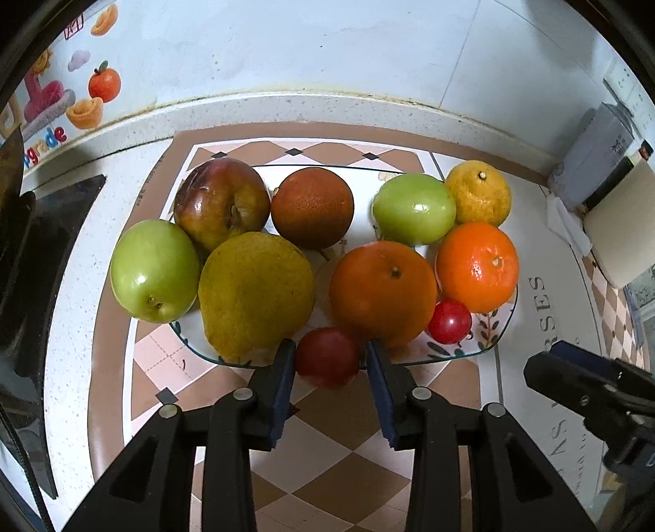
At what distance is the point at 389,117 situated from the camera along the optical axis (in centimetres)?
27.1

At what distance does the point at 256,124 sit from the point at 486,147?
326 millimetres

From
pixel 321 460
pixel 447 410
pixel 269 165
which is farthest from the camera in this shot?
pixel 269 165

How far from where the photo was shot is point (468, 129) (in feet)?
0.898

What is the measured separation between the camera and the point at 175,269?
104 mm

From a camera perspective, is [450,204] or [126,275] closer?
[126,275]

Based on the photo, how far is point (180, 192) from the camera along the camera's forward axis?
12.9 centimetres

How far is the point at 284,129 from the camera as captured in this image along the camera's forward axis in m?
0.268

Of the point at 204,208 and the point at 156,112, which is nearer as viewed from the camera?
the point at 204,208

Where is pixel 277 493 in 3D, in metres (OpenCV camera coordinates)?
(-0.032, 0.141, 0.108)

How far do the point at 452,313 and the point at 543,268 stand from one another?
0.190 meters

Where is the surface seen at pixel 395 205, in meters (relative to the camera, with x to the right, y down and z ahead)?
(0.045, -0.040, 0.160)

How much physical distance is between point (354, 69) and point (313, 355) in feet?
0.955

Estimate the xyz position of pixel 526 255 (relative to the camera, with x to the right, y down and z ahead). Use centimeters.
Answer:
(21.9, -1.4, 21.8)

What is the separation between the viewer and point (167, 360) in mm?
141

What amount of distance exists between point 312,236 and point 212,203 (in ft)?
0.210

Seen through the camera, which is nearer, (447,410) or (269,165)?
(447,410)

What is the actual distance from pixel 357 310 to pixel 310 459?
0.099 m

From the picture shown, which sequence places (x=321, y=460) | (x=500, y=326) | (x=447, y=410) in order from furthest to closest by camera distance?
(x=500, y=326) → (x=321, y=460) → (x=447, y=410)

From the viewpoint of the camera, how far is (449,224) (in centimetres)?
15.8

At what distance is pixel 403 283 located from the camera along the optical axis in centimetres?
12.3

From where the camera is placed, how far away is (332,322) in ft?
0.520

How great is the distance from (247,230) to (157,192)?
0.501ft
